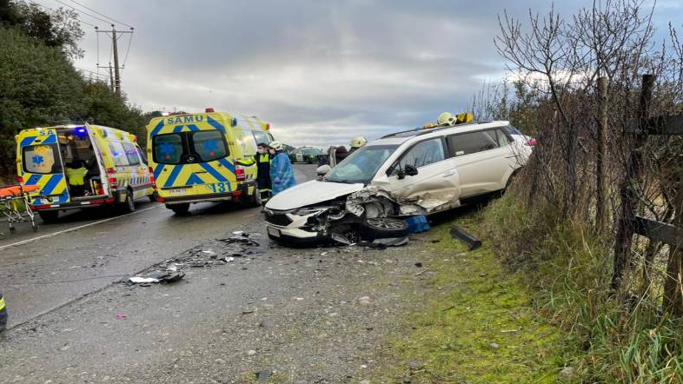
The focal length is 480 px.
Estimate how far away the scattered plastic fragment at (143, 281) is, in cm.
586.7
